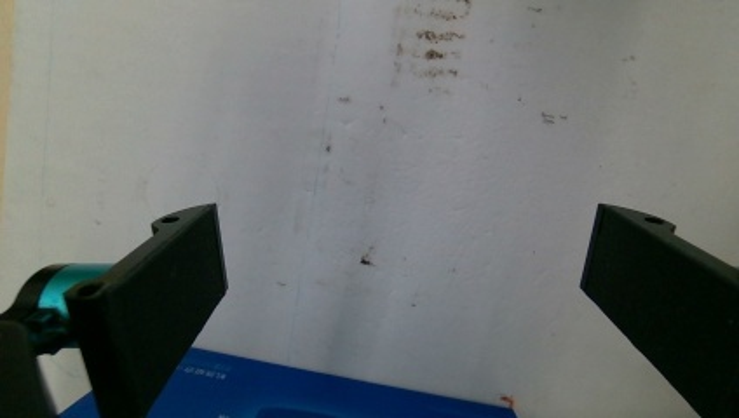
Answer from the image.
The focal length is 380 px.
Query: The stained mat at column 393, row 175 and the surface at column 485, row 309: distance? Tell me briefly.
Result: 10.4 cm or so.
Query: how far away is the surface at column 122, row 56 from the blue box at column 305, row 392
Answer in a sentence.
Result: It's about 23.9 cm.
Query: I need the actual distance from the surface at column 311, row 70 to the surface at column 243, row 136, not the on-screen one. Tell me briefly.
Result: approx 5.9 cm
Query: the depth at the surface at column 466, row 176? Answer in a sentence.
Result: The camera is 23.4 cm from the surface at column 466, row 176.
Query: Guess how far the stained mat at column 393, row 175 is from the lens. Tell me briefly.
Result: Approximately 23.5 cm.
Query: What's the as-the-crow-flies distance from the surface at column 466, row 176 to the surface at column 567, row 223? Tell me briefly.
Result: Around 7.0 cm, point to point.
